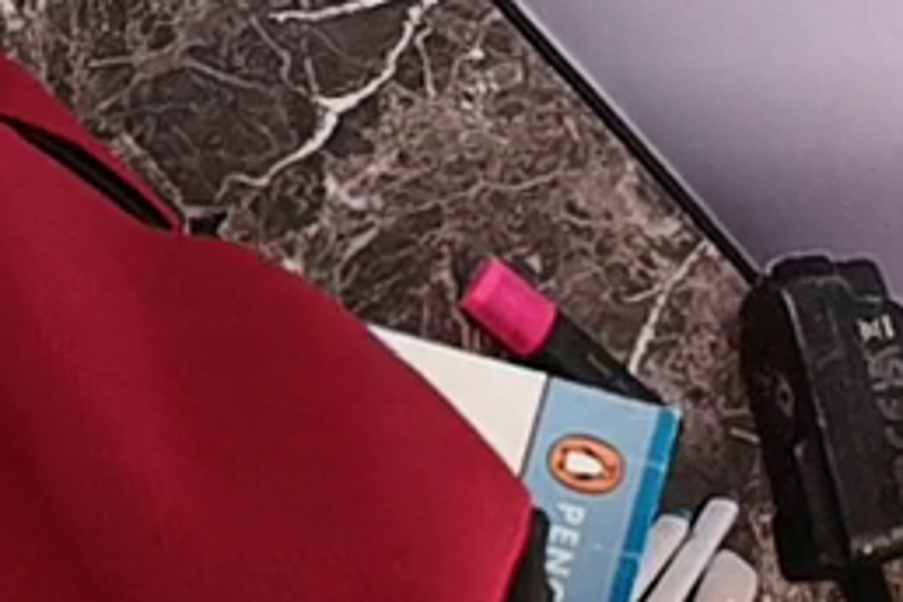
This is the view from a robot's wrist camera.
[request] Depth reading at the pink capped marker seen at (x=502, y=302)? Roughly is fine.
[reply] The distance between the lens and the pink capped marker seen at (x=502, y=302) is 453 mm.
